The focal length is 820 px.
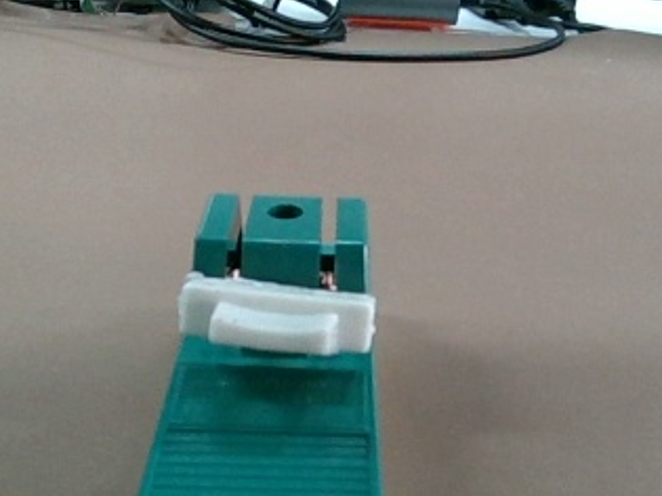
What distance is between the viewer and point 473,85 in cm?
48.9

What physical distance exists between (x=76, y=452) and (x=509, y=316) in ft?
0.441

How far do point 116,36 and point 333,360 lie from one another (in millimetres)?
444

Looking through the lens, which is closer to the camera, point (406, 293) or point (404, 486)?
point (404, 486)

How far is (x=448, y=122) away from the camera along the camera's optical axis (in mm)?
422

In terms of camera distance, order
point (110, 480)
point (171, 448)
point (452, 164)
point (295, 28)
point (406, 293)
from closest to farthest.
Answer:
point (171, 448) → point (110, 480) → point (406, 293) → point (452, 164) → point (295, 28)

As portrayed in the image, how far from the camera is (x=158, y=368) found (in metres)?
0.223

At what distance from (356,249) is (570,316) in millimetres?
98

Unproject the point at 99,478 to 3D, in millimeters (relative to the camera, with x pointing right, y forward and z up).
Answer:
(-53, 185, -53)

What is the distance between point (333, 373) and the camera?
172 mm

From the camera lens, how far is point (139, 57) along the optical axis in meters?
0.513

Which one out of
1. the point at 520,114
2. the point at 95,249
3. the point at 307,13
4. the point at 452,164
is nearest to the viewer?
the point at 95,249

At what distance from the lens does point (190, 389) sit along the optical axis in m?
0.166

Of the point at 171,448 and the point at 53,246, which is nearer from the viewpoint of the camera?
the point at 171,448

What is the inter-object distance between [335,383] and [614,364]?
0.102 metres

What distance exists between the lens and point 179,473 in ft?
0.478

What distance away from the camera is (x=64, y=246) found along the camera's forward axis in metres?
0.285

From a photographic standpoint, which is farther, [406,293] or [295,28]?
[295,28]

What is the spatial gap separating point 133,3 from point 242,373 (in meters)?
0.521

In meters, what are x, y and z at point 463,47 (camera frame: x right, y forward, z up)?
(0.092, 0.570, 0.139)

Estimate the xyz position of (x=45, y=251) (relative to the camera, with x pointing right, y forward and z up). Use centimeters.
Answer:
(-9.9, 28.3, -0.1)

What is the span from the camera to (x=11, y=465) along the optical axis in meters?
0.187

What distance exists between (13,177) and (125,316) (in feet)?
0.412
